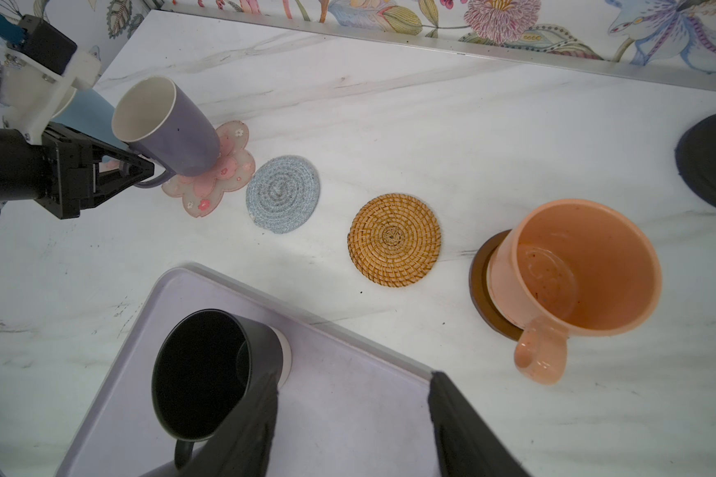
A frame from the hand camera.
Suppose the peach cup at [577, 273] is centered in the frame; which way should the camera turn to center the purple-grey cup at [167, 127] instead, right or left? Left.
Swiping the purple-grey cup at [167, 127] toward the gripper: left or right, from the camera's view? Right.
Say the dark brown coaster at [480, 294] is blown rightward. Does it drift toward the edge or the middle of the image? The edge.
